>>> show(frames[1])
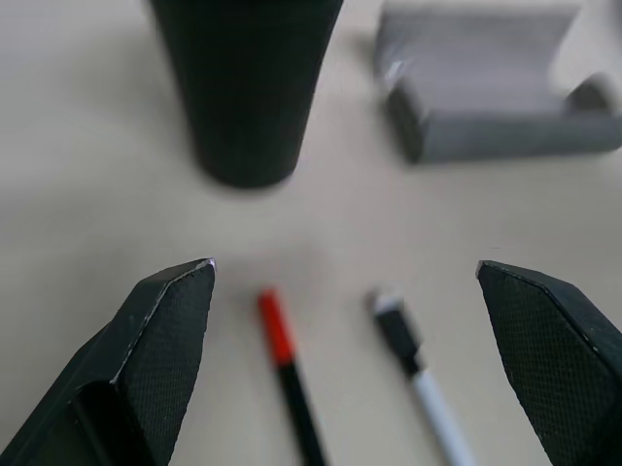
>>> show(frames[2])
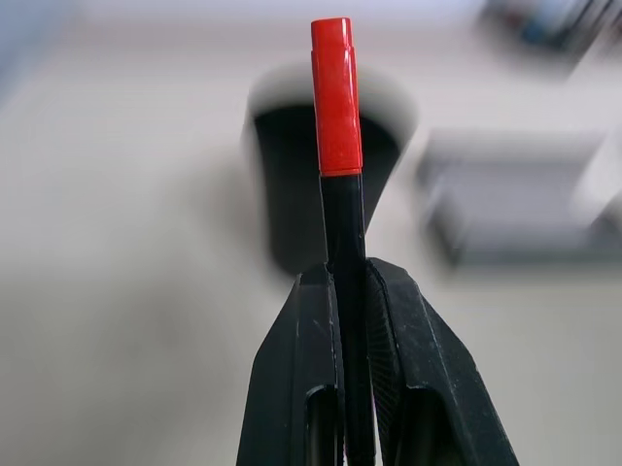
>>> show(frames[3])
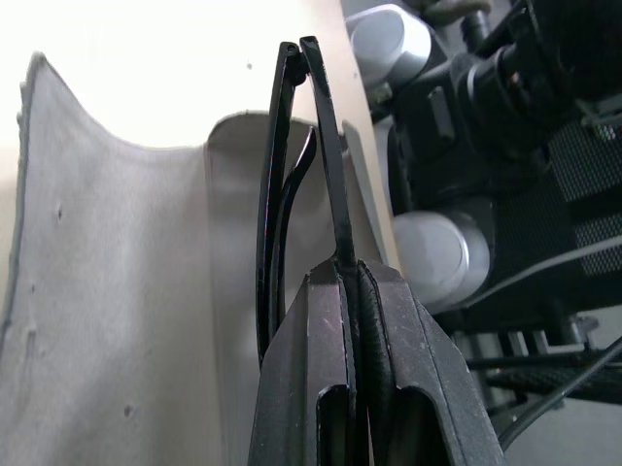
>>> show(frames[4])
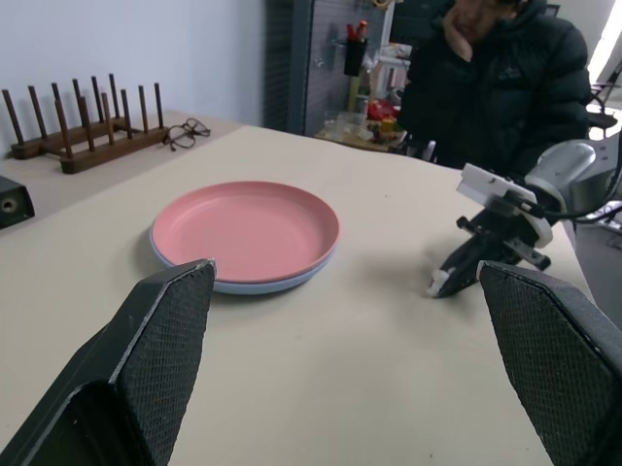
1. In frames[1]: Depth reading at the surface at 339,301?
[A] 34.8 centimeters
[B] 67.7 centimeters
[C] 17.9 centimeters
[C]
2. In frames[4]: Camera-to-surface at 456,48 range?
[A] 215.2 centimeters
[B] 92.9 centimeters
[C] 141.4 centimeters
[B]
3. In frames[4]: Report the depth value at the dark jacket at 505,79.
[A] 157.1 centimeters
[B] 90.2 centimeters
[B]
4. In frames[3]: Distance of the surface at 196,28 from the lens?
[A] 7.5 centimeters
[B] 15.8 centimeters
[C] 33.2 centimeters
[B]
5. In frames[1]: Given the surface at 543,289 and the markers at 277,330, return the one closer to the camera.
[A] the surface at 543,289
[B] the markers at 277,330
[A]
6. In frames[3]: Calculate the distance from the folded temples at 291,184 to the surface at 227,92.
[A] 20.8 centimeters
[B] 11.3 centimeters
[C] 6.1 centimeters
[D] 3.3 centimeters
[C]
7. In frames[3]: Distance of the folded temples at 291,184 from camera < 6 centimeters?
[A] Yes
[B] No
[B]
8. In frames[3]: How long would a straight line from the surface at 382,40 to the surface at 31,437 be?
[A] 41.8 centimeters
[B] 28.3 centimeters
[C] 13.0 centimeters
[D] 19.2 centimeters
[A]
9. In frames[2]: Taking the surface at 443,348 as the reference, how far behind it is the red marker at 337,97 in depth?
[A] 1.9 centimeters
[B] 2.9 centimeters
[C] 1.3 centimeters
[B]
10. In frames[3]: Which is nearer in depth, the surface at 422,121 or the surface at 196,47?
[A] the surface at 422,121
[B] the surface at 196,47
[B]
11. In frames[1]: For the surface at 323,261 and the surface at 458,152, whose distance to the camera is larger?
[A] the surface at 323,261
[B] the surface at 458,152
[B]
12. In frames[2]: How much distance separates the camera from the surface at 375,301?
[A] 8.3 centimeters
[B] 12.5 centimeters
[A]
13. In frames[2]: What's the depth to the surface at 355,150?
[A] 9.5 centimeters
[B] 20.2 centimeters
[A]
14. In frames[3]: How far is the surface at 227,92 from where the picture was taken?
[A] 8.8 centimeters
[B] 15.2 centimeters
[B]
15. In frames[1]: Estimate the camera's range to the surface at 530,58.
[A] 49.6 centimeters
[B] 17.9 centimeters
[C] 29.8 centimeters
[C]
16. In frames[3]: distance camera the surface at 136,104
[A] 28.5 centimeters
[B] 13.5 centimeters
[B]
